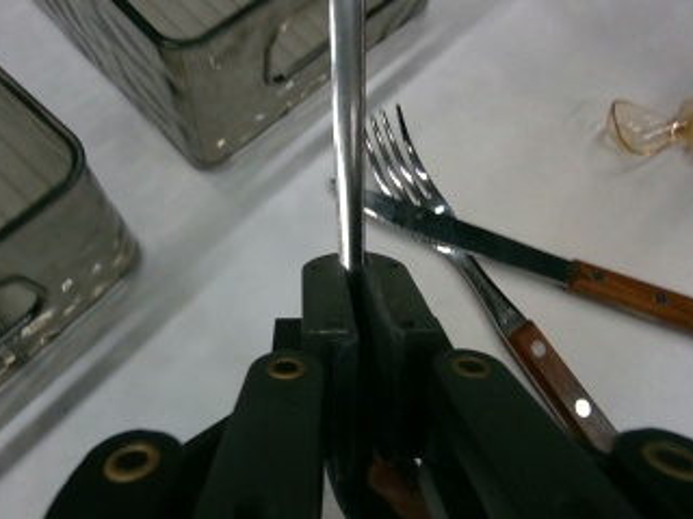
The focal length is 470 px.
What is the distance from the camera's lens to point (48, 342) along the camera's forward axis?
6.40 inches

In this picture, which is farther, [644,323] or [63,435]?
[644,323]

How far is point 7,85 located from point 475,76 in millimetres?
199

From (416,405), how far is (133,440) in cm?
4.3

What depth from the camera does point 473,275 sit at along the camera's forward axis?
19.8cm

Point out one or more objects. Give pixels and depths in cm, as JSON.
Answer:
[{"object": "metal spoon", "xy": [349, 130], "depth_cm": 9.1}]

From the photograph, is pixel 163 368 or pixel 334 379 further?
pixel 163 368

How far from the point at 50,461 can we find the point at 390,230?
0.155m

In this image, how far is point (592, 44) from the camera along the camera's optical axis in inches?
10.02

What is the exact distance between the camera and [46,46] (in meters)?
0.202

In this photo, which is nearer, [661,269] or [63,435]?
[63,435]

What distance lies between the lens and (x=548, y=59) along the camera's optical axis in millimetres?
247

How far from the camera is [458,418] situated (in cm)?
6.2

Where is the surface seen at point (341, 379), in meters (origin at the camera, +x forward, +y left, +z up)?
(0.076, 0.001, -0.020)

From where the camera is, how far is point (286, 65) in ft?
0.575

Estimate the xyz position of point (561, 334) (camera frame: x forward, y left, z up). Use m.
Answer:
(0.203, -0.089, -0.031)

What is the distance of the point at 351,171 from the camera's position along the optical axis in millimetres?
92
